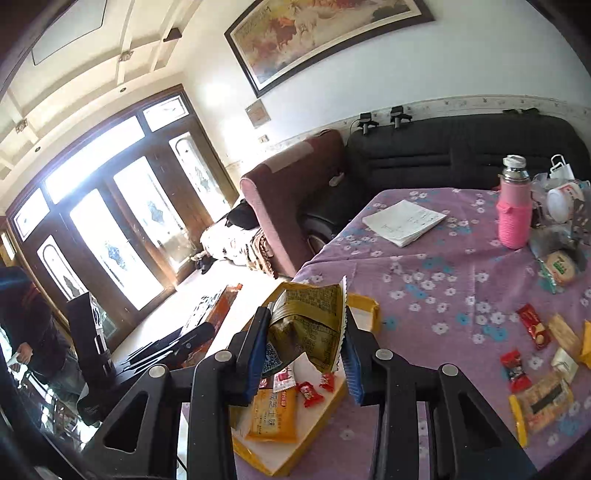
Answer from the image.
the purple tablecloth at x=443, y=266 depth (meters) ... 0.378
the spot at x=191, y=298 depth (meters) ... 2.345
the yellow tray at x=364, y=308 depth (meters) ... 0.373
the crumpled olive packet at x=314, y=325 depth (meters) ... 0.093
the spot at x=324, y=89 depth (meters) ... 1.546
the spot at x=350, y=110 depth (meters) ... 1.559
